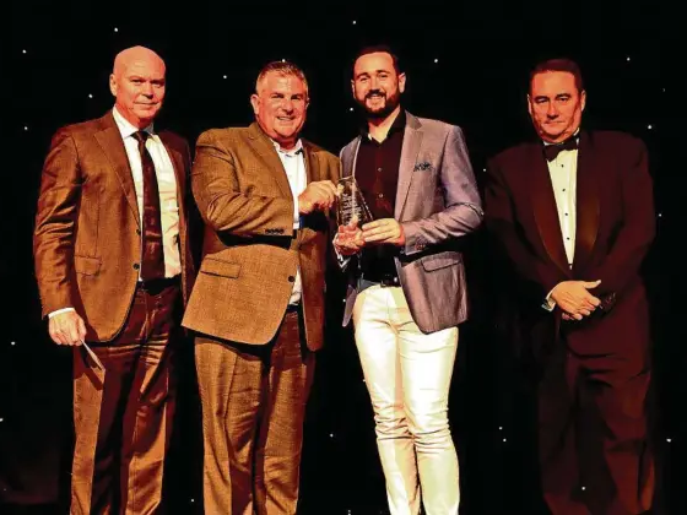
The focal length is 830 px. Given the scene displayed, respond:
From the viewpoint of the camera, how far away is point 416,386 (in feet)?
9.68

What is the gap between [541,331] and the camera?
10.4ft

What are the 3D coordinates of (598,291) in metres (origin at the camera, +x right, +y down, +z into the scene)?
(0.92, 0.12, 3.05)

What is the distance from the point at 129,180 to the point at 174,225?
0.78ft

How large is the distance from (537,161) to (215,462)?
1622 mm

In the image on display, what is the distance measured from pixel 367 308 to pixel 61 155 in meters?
1.24

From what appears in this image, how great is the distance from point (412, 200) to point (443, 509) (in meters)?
1.10

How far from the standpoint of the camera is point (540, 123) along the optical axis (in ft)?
10.4

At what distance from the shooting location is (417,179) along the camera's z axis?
3.02m

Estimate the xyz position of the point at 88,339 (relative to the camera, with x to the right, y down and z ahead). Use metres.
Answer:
(-0.93, 0.30, 3.00)

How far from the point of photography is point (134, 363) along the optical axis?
3.07m

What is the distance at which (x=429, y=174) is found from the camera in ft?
9.95

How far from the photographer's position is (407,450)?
3061 mm

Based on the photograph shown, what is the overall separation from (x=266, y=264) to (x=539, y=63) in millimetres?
1446

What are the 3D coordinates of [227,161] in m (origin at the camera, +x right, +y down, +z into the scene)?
(-0.42, -0.35, 3.00)

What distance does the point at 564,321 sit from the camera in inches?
124

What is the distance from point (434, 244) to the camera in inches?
120

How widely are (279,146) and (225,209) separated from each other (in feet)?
1.16
